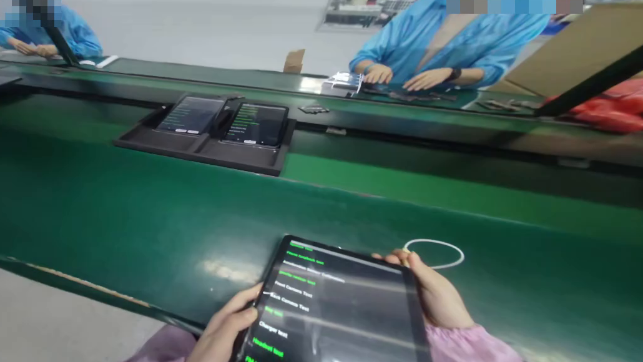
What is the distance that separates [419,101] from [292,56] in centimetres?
84.4

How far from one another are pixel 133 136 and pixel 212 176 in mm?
273

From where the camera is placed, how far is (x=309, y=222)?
0.389m

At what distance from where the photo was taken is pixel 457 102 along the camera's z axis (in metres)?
1.093

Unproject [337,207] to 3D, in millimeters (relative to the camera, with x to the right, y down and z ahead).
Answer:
(26, 68, 425)

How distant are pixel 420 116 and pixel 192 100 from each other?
2.512 feet

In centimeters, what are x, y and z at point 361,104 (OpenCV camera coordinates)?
(13.3, -38.5, 89.3)

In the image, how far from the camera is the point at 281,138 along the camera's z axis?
1.729ft

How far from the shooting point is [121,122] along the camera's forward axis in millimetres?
397

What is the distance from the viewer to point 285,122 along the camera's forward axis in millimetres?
595

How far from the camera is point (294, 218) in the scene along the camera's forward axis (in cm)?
38.3

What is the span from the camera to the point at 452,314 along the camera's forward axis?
29.3cm

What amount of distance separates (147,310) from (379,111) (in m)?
0.943

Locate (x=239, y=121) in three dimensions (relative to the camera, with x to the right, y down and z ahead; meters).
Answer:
(-0.221, -0.231, 0.533)

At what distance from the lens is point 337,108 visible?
828 mm

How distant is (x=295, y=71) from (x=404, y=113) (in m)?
0.894

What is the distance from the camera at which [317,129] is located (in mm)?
663

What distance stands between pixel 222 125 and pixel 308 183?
1.062 feet
